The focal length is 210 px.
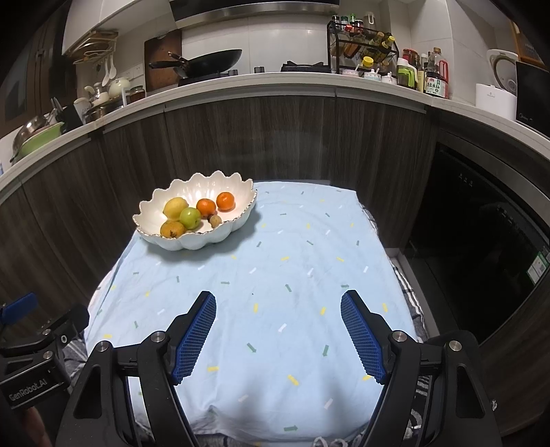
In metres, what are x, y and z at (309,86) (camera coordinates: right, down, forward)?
(0.096, -0.468, 0.532)

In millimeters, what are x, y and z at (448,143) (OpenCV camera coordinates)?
(577, -316, 490)

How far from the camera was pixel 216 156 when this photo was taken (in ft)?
2.273

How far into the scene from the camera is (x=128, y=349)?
6.2 centimetres

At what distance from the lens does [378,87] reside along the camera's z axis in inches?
19.25

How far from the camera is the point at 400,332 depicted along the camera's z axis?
2.84 inches

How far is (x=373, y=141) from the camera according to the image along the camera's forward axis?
0.631 meters

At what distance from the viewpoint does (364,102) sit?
0.546 meters

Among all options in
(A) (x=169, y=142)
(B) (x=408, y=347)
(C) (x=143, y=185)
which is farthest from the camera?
(C) (x=143, y=185)

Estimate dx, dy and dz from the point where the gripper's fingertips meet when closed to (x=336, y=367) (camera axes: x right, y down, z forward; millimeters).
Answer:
(69, 120, 85)

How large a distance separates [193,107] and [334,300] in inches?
27.58

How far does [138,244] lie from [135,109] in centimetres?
53.3

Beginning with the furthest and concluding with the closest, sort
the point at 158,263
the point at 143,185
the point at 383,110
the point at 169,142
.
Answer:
the point at 143,185 → the point at 169,142 → the point at 383,110 → the point at 158,263

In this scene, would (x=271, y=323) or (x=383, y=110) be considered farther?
(x=383, y=110)

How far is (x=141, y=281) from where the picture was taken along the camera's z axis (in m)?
0.327

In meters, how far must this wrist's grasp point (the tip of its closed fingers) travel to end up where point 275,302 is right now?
0.181

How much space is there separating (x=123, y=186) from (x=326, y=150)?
86.7 cm

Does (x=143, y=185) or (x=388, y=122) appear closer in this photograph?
(x=388, y=122)

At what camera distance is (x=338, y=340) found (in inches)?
9.57

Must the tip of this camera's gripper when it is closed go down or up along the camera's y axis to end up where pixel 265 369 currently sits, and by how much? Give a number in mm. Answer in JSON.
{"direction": "down", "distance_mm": 121}

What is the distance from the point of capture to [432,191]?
2.081ft

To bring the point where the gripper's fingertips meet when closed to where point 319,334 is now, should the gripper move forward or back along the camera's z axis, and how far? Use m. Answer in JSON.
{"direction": "forward", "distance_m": 0.124}

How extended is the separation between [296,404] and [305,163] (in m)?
0.688

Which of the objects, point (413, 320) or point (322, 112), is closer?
point (413, 320)

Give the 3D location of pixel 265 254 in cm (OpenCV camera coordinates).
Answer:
(-2.3, 3.1, 38.4)

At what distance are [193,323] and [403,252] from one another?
3.377 feet

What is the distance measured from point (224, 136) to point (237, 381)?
0.687 m
